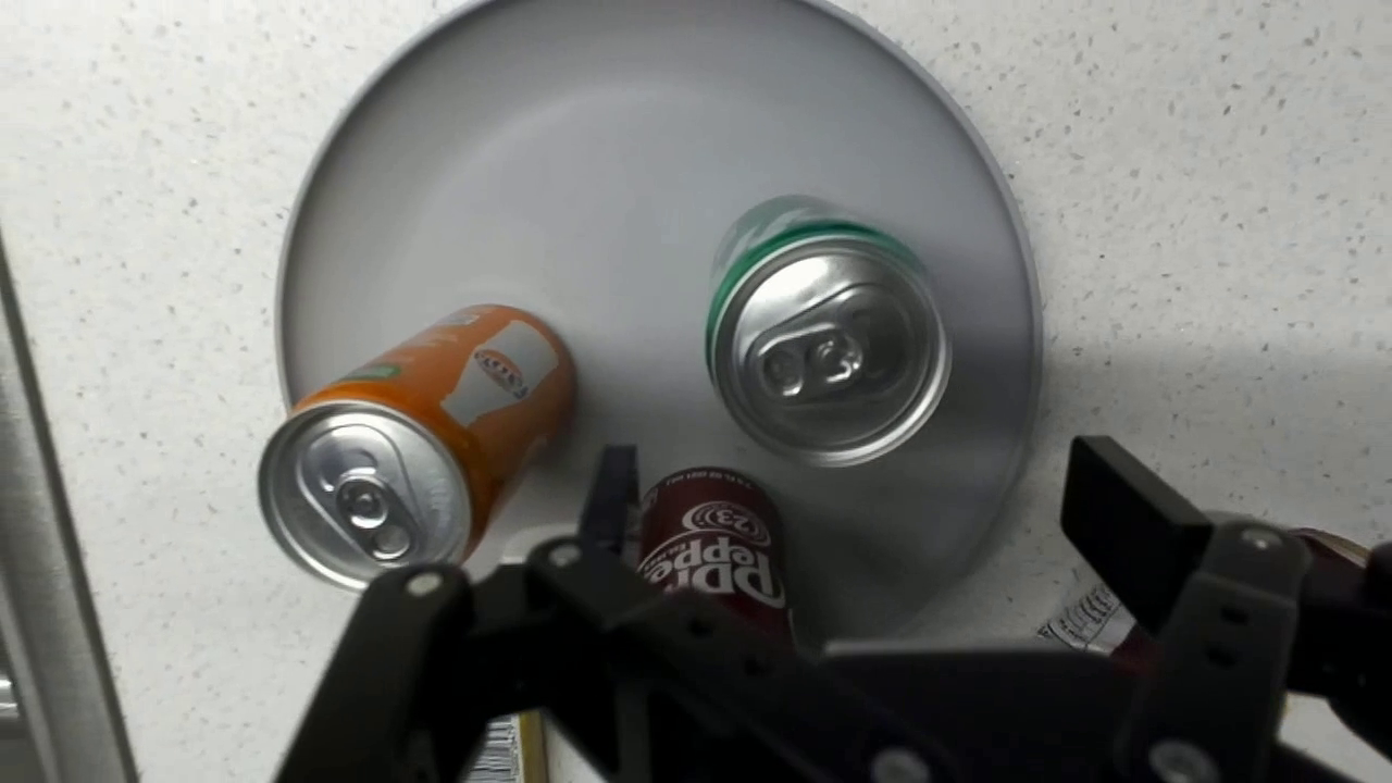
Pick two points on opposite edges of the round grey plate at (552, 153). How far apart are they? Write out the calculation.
Actual span ≈ 25.3 cm
Opposite edges: (353, 106), (1031, 419)
Span in the image = √((1031 - 353)² + (419 - 106)²) = 747 px
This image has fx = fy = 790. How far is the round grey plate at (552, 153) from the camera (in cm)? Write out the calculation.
Depth = focal length × actual span / span in the image = 790 × 25.3 / 747 = 26.8 cm
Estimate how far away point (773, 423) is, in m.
0.180
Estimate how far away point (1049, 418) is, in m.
0.293
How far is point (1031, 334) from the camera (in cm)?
27.4
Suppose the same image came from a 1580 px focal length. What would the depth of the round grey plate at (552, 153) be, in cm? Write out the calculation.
Depth = focal length × actual span / span in the image = 1580 × 25.3 / 747 = 53.5 cm
